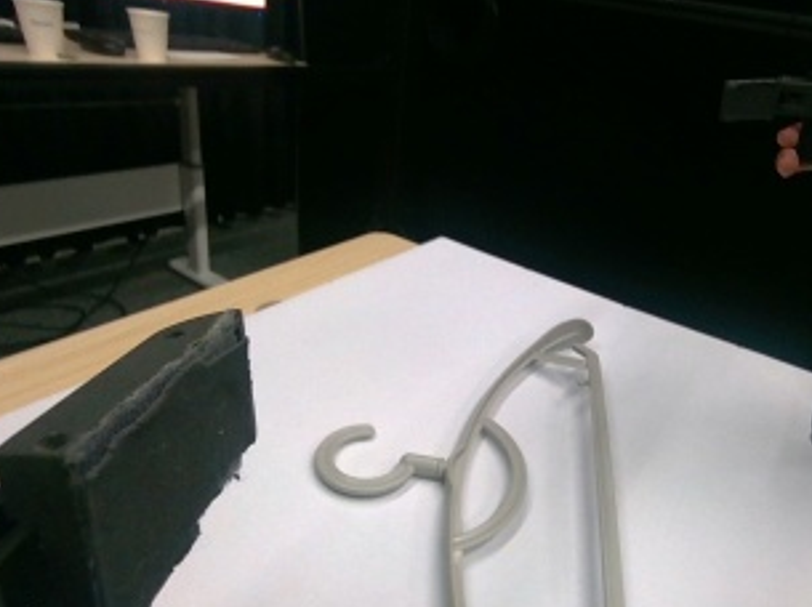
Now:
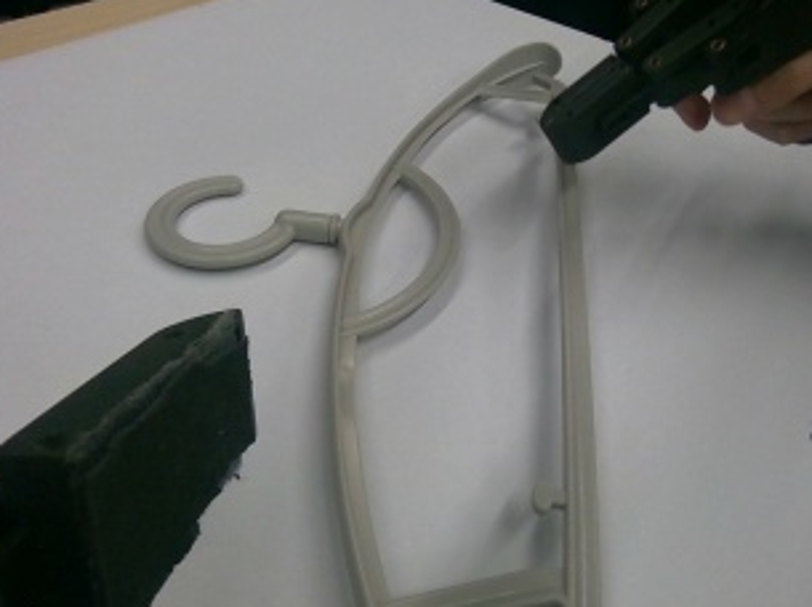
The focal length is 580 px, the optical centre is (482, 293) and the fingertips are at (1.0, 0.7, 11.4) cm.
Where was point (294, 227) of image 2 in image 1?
[413, 466]
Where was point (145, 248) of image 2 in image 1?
[314, 477]
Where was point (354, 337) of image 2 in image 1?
[460, 551]
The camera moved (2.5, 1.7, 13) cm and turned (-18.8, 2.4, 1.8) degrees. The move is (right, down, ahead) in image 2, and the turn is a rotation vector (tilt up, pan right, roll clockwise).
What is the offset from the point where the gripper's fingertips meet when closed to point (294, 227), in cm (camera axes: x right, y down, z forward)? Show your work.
Match in image 1: (413, 466)
Lens distortion: small
With the camera's turn undone = (413, 466) rotated by (18.8, -2.4, -1.8) degrees = (394, 274)
Disparity in x = 394 - 294 = 100 px
Pixels from centre = 394 - 482 = -88 px
Depth = (focal length × move right - pixels from centre × move ahead) / disparity = (580 × 2.5 - (-88) × 13) / 100 = (1450 - (-1144)) / 100 = 2594 / 100 = 25.9 cm
Right of the camera = (x - centre x) × depth / focal length = (294 - 482) × 25.9 / 580 = -8.4 cm
Down from the camera = (y - centre y) × depth / focal length = (227 - 293) × 25.9 / 580 = -2.9 cm
Offset = (right, down, depth) - fingertips = (-8.4, -2.9, 25.9) - (1.0, 0.7, 11.4) = (-9.4, -3.6, 14.5) cm
Between the fingers? no
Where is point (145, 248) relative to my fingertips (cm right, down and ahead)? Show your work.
Match in image 1: (314, 477)
Lens distortion: small
With the camera's turn undone = (314, 477) rotated by (18.8, -2.4, -1.8) degrees = (299, 287)
Disparity in x = 299 - 145 = 154 px
Pixels from centre = 299 - 482 = -183 px
Depth = (focal length × move right - pixels from centre × move ahead) / disparity = (580 × 2.5 - (-183) × 13) / 154 = (1450 - (-2379)) / 154 = 3829 / 154 = 24.9 cm
Right of the camera = (x - centre x) × depth / focal length = (145 - 482) × 24.9 / 580 = -14.5 cm
Down from the camera = (y - centre y) × depth / focal length = (248 - 293) × 24.9 / 580 = -1.9 cm
Offset = (right, down, depth) - fingertips = (-14.5, -1.9, 24.9) - (1.0, 0.7, 11.4) = (-15.5, -2.6, 13.5) cm
Between the fingers? no
